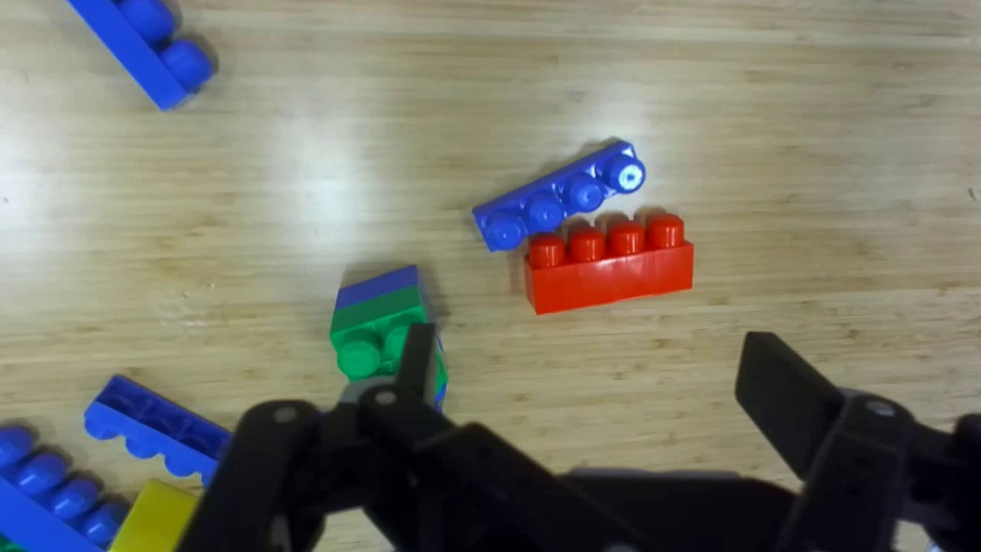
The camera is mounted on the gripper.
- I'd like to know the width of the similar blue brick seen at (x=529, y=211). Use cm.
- ~3.4 cm
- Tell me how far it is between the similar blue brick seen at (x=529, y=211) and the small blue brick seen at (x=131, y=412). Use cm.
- ~32.6 cm
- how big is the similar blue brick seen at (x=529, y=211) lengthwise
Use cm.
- ~12.3 cm
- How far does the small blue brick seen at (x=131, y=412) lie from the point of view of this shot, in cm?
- ~41.3 cm
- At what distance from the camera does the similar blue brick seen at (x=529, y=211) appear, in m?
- ~0.396 m
